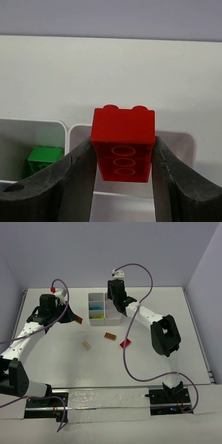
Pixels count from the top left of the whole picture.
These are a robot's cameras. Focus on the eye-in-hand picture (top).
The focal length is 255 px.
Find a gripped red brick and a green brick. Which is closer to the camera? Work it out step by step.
Gripped red brick: pixel (122, 144), depth: about 12.9 cm
Green brick: pixel (44, 160), depth: about 26.6 cm
Depths: 12.9 < 26.6
Answer: gripped red brick
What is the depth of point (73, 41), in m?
0.385
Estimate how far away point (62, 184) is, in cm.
8.0
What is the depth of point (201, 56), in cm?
35.8
